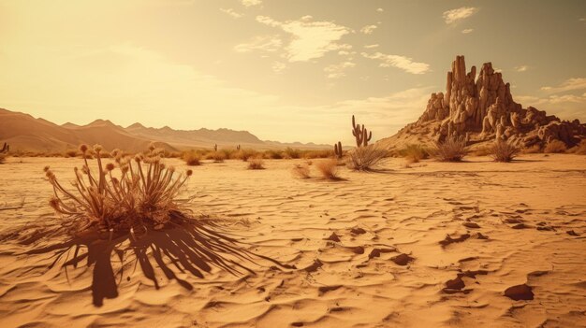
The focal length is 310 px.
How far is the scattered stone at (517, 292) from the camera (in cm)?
236.3
